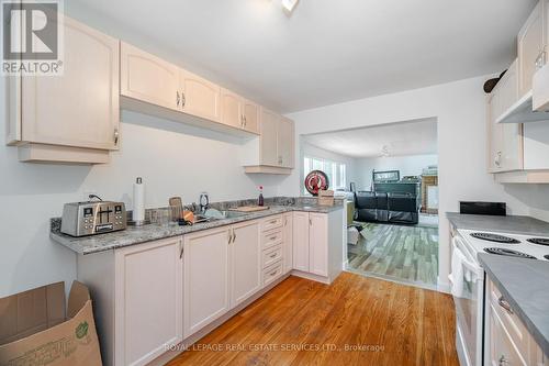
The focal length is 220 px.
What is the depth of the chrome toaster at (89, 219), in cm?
136.8
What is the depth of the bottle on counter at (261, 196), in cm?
310.9
